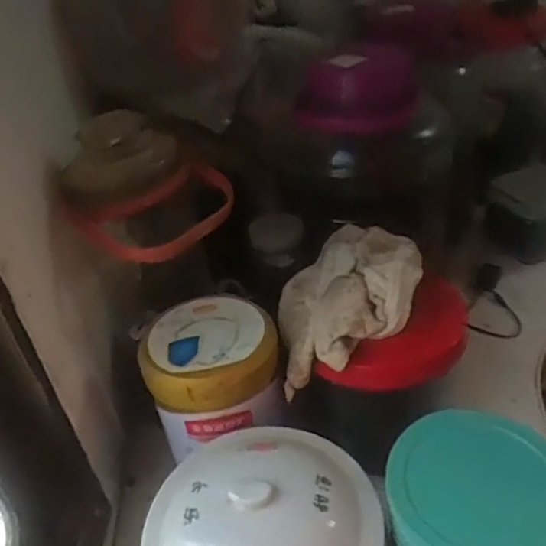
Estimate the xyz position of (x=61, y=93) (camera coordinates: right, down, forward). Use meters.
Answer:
(-0.232, -0.197, 0.636)

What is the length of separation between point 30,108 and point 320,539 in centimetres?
53.0

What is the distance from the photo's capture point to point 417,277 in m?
0.54

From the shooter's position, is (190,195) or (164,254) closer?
(164,254)

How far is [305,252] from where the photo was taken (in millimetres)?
700

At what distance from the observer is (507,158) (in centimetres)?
88.8

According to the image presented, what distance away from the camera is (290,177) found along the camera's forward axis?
2.218 feet

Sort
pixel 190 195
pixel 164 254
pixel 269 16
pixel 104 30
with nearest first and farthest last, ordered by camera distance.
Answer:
pixel 164 254 < pixel 190 195 < pixel 104 30 < pixel 269 16

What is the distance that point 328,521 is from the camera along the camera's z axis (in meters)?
0.41

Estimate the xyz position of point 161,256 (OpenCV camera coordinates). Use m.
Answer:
(-0.099, -0.015, 0.516)

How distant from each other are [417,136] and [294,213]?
0.16 metres

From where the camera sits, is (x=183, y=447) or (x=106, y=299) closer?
(x=183, y=447)

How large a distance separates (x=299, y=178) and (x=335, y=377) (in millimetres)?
244

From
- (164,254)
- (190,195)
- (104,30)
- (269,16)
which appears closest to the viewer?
(164,254)

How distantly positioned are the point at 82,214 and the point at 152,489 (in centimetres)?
29.6

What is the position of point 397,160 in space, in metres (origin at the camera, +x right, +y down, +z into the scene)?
(0.133, -0.120, 0.620)

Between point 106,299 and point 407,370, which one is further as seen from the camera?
point 106,299

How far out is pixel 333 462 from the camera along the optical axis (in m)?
0.45

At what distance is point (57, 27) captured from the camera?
607 mm

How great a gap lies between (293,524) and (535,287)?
1.803ft

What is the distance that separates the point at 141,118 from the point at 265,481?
34.3 cm

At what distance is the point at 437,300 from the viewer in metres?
0.56

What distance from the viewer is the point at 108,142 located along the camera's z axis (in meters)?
0.53
